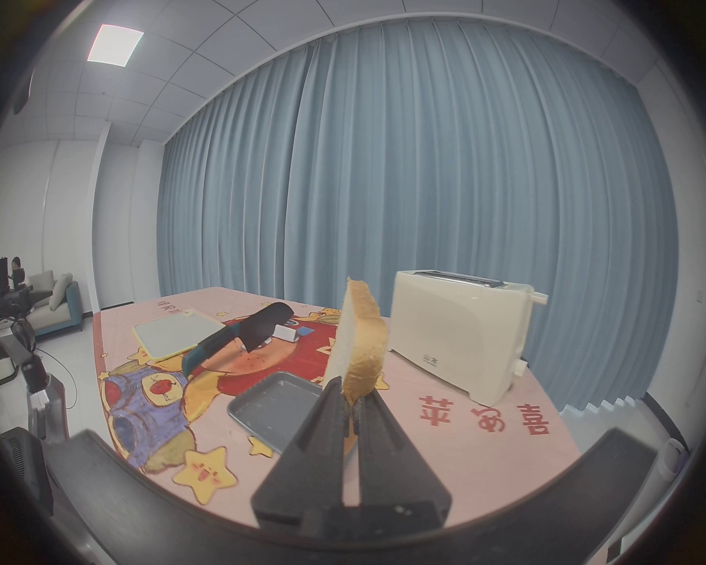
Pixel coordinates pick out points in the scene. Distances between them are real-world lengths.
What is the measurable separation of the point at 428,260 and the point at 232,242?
5.022 feet

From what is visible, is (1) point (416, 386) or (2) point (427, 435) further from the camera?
(1) point (416, 386)

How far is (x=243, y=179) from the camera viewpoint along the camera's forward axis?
1.34 m

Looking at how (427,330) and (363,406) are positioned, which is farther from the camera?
(427,330)

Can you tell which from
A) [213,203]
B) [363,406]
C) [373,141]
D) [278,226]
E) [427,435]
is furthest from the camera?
[213,203]

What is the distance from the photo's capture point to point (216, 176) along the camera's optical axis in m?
1.46

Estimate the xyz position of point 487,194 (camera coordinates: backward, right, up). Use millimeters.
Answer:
(-808, 695, 454)

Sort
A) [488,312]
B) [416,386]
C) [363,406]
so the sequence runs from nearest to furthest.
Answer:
[363,406]
[488,312]
[416,386]

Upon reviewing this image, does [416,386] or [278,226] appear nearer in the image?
[416,386]

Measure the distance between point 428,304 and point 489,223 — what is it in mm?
881

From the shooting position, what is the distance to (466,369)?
0.22 metres

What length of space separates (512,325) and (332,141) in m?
1.31

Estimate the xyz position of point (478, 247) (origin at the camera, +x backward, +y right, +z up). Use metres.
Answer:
(-0.876, 0.657, 0.180)

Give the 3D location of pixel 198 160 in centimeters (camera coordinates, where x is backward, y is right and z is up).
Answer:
(-159.7, -180.0, 141.5)

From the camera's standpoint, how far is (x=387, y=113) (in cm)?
88.4

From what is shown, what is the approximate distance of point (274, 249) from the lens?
1266mm

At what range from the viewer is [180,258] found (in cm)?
192.1

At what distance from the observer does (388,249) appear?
1.01 meters

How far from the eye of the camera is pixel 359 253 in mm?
1079

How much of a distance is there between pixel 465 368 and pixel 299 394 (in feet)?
0.74

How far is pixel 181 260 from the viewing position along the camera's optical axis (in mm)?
1915

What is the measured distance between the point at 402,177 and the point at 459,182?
0.973 ft

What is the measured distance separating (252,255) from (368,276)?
37.15 inches
